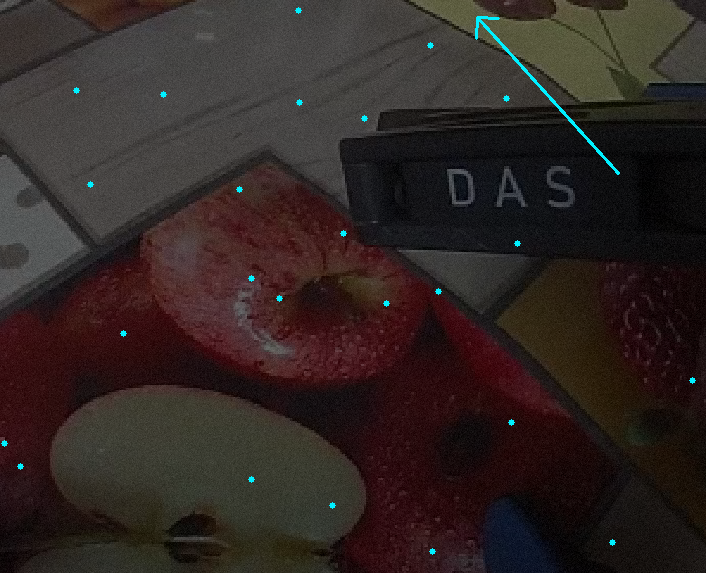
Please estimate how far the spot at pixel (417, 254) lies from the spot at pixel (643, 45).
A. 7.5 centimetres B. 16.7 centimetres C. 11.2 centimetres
B.

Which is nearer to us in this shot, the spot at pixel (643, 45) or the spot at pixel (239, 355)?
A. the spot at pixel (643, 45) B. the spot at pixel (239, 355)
B.

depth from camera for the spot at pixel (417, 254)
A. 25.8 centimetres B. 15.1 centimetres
B.

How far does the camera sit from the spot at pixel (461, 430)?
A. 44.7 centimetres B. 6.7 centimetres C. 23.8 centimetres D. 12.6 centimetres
D.

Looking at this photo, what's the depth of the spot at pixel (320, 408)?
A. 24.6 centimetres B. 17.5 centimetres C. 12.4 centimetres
C.

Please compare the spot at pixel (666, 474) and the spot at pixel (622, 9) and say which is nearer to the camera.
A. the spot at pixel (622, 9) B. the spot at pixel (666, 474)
B.

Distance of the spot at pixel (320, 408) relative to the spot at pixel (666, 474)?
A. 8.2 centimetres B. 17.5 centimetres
A.

